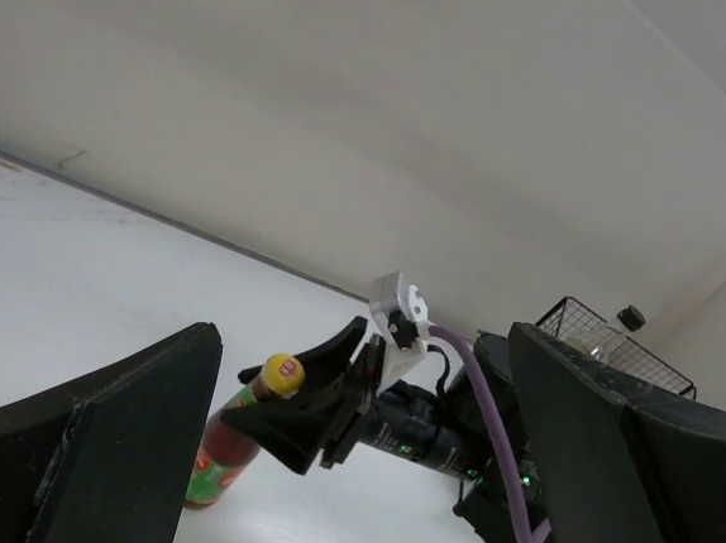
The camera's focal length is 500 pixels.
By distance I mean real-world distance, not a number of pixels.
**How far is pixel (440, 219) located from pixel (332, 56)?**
290 mm

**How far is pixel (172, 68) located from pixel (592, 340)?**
636 mm

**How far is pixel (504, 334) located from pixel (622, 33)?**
539 mm

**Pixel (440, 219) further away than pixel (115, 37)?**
yep

